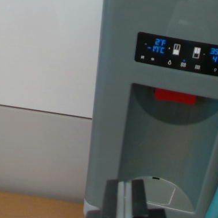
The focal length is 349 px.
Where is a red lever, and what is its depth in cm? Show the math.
Position in the image: (174, 96)
Endpoints: (154, 93), (195, 99)
Apparent size = sqrt((195 - 154)^2 + (99 - 93)^2) = 41 px
True size ≈ 3.9 cm
Distance from the camera = focal length * true size / apparent size = 349 * 3.9 / 41 = 33.2 cm
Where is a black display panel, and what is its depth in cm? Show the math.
Position in the image: (187, 54)
Endpoints: (184, 70), (189, 41)
Apparent size = sqrt((189 - 184)^2 + (70 - 41)^2) = 29 px
True size ≈ 2.5 cm
Distance from the camera = focal length * true size / apparent size = 349 * 2.5 / 29 = 30.1 cm
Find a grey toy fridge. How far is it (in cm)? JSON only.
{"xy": [192, 6], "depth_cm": 27.1}
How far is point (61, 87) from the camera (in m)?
0.567
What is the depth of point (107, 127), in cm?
33.1
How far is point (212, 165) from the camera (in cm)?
34.2
